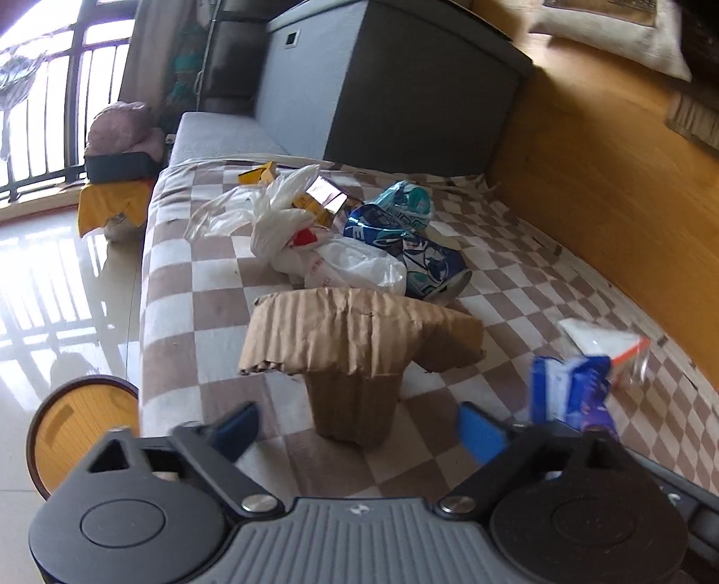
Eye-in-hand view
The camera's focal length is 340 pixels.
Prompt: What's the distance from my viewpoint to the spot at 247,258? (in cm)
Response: ~25.8 centimeters

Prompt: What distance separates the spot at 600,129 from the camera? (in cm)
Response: ~37.7 centimeters

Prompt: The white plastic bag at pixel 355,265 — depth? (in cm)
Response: ~22.6 centimeters

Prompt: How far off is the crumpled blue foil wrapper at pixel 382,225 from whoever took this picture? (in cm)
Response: ~25.1 centimeters

